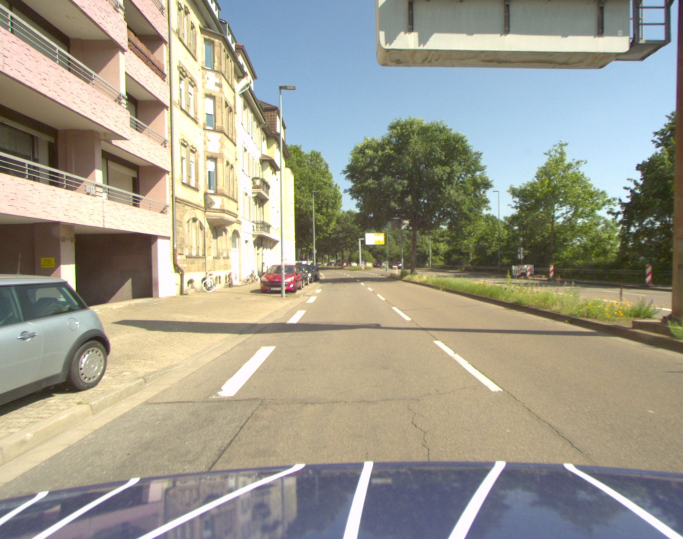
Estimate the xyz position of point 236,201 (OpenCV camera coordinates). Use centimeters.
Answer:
(-621, -409, 2389)

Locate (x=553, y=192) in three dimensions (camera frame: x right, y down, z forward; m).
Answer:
(19.72, -7.13, 34.60)

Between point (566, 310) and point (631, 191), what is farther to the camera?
point (631, 191)

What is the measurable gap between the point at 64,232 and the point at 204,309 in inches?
187

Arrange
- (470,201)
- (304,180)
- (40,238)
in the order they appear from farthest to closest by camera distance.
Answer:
1. (304,180)
2. (470,201)
3. (40,238)

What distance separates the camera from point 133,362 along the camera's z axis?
7187 millimetres

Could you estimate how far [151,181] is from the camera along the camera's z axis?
1712cm

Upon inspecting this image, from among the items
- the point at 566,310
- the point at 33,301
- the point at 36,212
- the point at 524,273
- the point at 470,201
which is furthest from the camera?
the point at 524,273

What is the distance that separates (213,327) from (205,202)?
12.0 metres

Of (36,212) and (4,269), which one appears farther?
(4,269)

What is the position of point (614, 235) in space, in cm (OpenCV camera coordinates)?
(2464, -306, 3337)

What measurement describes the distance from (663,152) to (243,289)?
1029 inches

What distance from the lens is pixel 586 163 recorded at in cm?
3604

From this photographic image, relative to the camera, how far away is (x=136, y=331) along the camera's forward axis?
32.8ft

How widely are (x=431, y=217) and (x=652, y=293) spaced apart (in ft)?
70.9

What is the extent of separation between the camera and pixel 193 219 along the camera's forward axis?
19.7m

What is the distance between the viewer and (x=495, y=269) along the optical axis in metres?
49.4

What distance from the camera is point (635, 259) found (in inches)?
1071

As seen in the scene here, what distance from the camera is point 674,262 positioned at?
21.3ft

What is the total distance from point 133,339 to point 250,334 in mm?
2545

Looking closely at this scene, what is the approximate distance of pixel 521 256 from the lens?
37.7 meters

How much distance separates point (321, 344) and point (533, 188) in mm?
33574

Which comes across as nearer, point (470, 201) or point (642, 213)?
point (642, 213)
